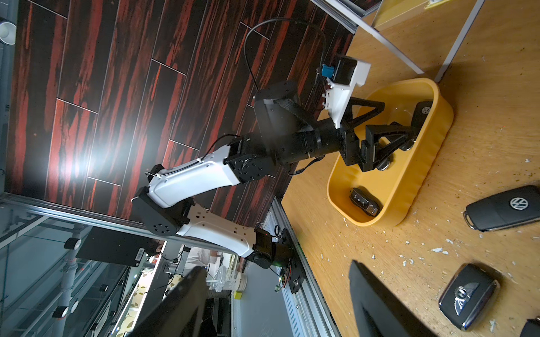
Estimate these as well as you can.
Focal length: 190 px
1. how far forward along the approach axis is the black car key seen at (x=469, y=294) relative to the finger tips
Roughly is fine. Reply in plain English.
The black car key seen at (x=469, y=294) is 68 mm ahead.
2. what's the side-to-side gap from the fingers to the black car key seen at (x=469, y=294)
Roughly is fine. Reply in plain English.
Maybe 218 mm right.
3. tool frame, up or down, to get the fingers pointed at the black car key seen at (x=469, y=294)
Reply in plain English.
For pointing at the black car key seen at (x=469, y=294), the required vertical shift in the gripper's own frame is down.
